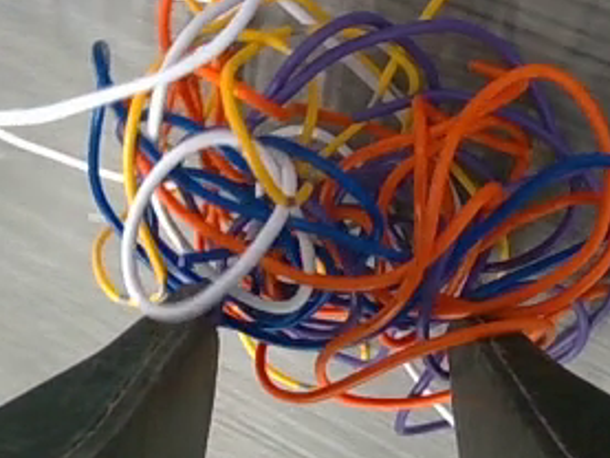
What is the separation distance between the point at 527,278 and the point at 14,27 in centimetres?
12.5

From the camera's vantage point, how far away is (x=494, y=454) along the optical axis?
103 millimetres

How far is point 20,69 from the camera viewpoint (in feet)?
0.650

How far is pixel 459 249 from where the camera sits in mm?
125

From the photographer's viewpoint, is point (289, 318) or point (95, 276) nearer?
point (289, 318)

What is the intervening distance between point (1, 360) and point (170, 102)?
17.0cm

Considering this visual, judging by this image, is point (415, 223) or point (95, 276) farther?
point (95, 276)

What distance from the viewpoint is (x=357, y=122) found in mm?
137

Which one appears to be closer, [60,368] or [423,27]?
[423,27]

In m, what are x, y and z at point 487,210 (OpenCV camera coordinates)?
(0.027, -0.003, 0.126)

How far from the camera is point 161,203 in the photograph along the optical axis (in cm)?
14.3

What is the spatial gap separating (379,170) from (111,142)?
81mm

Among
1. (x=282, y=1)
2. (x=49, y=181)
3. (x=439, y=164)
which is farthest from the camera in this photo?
(x=49, y=181)

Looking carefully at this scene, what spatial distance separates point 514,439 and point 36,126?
0.151m

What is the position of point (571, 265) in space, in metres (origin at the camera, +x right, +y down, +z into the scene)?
(0.040, 0.005, 0.129)

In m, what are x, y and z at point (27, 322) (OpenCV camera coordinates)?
(-0.082, 0.028, 0.260)

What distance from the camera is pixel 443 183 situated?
0.121 m

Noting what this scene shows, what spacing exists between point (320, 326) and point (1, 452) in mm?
70

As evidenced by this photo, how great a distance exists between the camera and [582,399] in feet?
0.309

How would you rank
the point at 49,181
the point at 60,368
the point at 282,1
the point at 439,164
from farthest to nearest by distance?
the point at 60,368
the point at 49,181
the point at 282,1
the point at 439,164

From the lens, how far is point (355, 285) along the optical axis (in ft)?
0.411

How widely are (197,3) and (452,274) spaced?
0.069 metres

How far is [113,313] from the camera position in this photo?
23.4 centimetres
